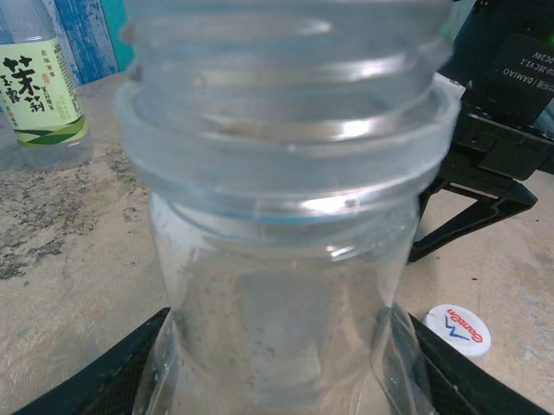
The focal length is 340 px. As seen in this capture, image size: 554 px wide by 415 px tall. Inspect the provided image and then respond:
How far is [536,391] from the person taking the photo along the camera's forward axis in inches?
6.21

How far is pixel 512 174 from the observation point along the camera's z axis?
160 millimetres

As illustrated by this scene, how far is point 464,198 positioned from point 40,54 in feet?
1.26

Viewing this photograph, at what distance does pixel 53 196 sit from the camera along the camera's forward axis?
0.30m

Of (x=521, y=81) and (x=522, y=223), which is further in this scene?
(x=522, y=223)

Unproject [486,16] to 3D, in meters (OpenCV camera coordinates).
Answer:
(0.100, -0.092, 0.160)

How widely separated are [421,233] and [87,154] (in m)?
0.33

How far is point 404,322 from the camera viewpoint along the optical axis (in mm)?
81

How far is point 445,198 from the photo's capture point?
29.4cm

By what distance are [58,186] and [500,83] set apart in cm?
35.0

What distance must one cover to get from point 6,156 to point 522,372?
48.4 centimetres

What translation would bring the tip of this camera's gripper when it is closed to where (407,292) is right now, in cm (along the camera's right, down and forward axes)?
(7.9, 1.9, 11.2)

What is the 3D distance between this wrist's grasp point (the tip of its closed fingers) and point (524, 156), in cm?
13.8

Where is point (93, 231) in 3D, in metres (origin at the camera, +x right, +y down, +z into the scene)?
(-0.142, 0.018, 0.258)

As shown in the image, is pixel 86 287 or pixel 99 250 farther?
pixel 99 250

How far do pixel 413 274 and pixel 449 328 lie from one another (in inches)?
2.02

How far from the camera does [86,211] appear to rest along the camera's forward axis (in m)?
0.28

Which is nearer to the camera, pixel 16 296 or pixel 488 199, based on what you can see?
pixel 488 199

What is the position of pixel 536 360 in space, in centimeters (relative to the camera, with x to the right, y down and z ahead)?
(13.1, 7.8, 17.0)

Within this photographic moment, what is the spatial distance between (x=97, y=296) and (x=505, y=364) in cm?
23.0

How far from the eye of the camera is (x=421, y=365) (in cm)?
7.0

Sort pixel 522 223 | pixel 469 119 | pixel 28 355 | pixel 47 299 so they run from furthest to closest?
1. pixel 522 223
2. pixel 47 299
3. pixel 28 355
4. pixel 469 119

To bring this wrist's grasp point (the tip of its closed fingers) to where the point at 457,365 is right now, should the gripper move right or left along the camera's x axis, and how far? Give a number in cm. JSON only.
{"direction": "right", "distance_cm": 3.2}

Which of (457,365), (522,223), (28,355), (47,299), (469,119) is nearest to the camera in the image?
(457,365)

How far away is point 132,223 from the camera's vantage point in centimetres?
26.7

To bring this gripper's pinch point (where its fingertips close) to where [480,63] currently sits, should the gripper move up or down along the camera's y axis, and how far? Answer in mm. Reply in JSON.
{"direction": "up", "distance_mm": 103}

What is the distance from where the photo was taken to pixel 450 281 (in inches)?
8.46
